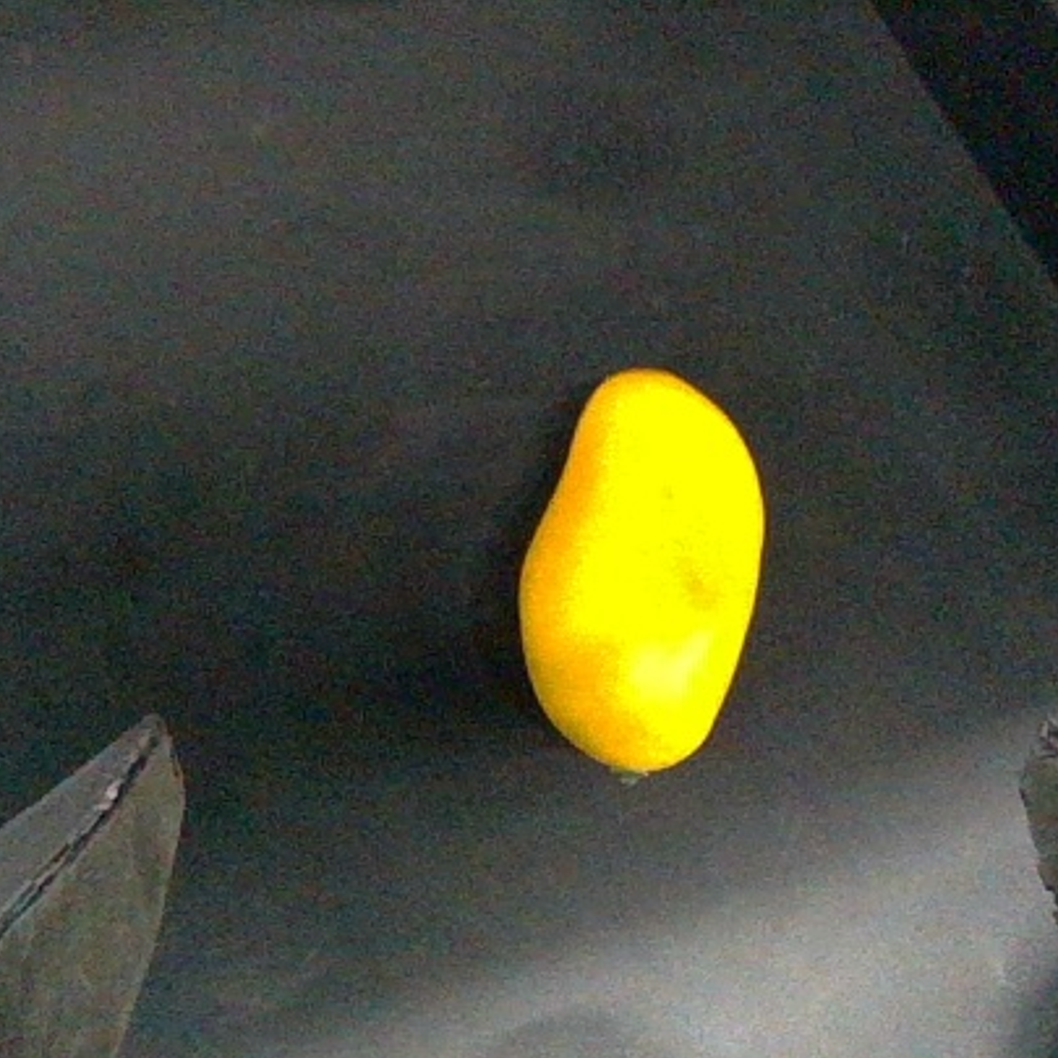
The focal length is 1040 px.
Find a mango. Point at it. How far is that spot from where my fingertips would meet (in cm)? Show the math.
Where the fingertips would meet: at (576, 745), depth ≈ 10.0 cm
Mango: at (641, 565), depth ≈ 26.8 cm
Ahead = object depth - fingertip depth = 26.8 - 10.0 = 16.8 cm
Right of the fingertips ≈ 3.0 cm
Down from the fingertips ≈ -0.9 cm
Total distance = √(ahead² + right² + down²) = √(16.8² + 3.0² + (-0.9)²) = 17.1 cm
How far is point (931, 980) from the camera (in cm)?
27.5
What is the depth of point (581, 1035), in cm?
26.9
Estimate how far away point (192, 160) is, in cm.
38.3
